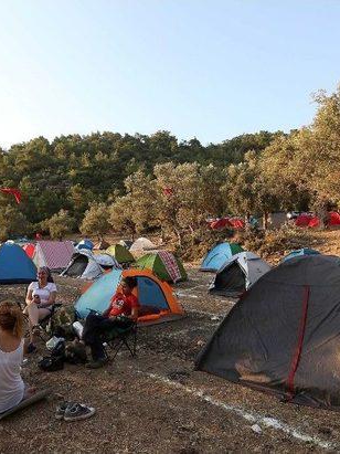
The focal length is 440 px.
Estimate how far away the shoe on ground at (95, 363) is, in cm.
651.8
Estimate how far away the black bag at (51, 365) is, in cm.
639.8
